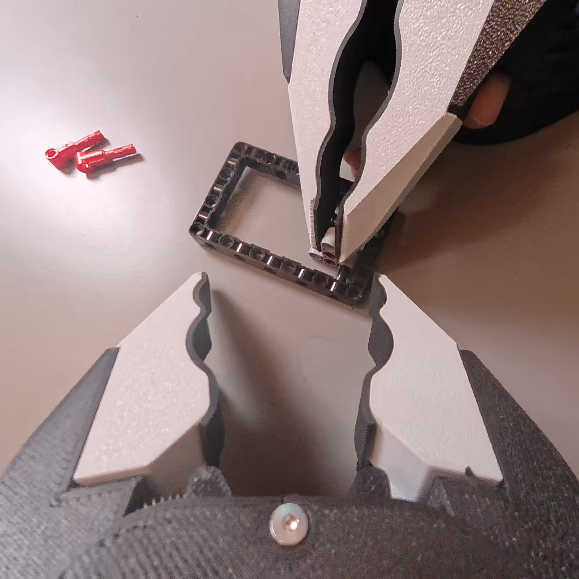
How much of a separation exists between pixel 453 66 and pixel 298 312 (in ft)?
0.339

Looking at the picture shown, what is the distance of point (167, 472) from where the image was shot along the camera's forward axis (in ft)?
0.204

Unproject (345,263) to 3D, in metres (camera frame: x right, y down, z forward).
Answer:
(0.026, -0.012, 0.153)

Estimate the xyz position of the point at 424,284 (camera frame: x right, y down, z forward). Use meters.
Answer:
(0.064, -0.002, 0.154)

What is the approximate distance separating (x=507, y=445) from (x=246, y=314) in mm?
111

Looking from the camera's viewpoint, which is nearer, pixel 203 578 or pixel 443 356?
pixel 203 578

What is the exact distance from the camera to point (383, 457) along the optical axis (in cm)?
6.8

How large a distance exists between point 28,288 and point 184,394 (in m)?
0.137

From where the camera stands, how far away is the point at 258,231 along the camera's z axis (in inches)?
6.56

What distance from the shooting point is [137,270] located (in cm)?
16.1

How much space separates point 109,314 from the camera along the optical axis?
0.505ft

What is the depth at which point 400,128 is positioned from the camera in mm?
106

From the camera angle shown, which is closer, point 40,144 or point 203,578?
point 203,578

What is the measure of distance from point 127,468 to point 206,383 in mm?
24

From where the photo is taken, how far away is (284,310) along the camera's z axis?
0.152m

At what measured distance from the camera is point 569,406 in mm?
134

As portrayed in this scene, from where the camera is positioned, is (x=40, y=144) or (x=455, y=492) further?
(x=40, y=144)

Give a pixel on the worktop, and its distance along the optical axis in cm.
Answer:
[33, 294], 15.9 cm
